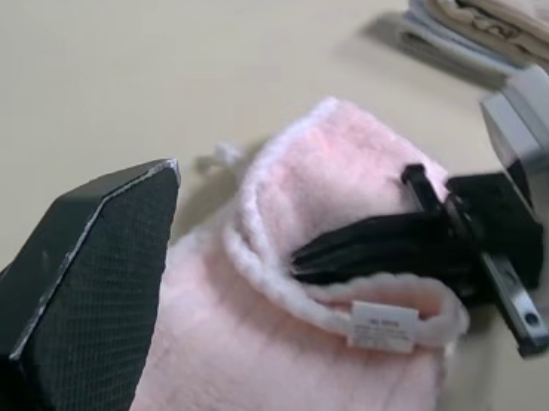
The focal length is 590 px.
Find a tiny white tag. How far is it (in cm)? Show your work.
Position in the image: (383, 327)
Edges: (351, 323), (416, 332)
Apparent span = √((416 - 351)² + (332 - 323)²) = 66 px
True span ≈ 2.7 cm
Distance from the camera = focal length · true span / apparent span = 590 · 2.7 / 66 = 24.1 cm
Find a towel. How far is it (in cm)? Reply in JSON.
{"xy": [255, 392], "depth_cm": 20.5}
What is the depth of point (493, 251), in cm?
25.0
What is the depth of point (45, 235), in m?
0.071
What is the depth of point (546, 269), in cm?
25.0
